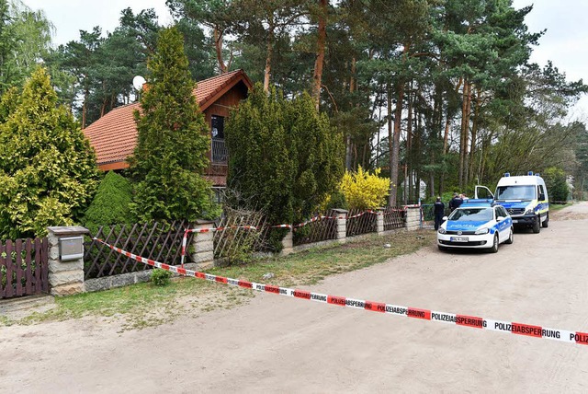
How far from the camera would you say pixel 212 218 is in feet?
32.5

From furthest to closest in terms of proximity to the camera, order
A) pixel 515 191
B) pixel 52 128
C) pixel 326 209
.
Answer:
pixel 515 191, pixel 326 209, pixel 52 128

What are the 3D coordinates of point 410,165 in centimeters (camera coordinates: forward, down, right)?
(3834, -323, 1183)

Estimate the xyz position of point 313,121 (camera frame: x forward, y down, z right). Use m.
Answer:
(11.36, -2.26, 0.60)

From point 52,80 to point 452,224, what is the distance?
23182 millimetres

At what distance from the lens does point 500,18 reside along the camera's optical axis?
74.3ft

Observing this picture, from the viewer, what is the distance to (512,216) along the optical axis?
56.3ft

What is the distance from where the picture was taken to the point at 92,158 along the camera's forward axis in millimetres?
9398

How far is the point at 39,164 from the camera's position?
8352 mm

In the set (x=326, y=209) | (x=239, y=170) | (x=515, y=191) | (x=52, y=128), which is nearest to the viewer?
(x=52, y=128)

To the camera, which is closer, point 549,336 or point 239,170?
point 549,336

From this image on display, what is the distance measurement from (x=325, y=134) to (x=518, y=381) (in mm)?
8602

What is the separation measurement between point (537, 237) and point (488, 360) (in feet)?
44.8

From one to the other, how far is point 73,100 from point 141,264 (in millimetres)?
36590

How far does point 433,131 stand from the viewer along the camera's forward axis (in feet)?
119

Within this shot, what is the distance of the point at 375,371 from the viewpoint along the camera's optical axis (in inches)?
163

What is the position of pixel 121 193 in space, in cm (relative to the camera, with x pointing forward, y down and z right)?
(889, -8, -407)

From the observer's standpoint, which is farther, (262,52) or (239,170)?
(262,52)

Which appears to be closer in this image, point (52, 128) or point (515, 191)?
point (52, 128)

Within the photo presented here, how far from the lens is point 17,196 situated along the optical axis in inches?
318

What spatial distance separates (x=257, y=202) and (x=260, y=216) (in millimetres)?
538

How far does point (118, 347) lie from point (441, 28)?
25.9 metres

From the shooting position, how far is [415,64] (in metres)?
21.9
